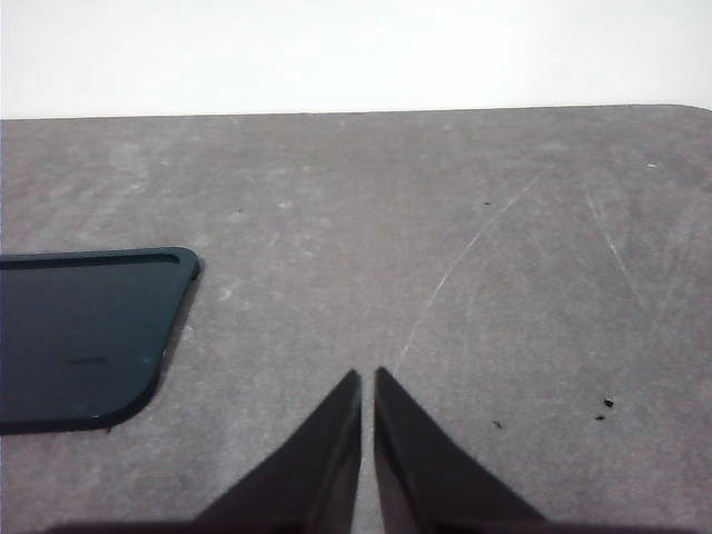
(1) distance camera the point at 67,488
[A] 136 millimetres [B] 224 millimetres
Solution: [B]
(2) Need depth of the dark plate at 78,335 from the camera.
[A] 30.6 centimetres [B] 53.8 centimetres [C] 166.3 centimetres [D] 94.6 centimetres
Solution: [A]
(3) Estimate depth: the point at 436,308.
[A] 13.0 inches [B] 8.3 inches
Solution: [A]
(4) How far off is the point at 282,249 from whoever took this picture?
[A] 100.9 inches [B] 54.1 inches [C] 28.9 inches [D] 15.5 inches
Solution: [D]
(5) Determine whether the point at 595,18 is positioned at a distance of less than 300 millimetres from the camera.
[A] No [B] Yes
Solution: [A]
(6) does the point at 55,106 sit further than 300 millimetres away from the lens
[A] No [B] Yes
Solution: [B]
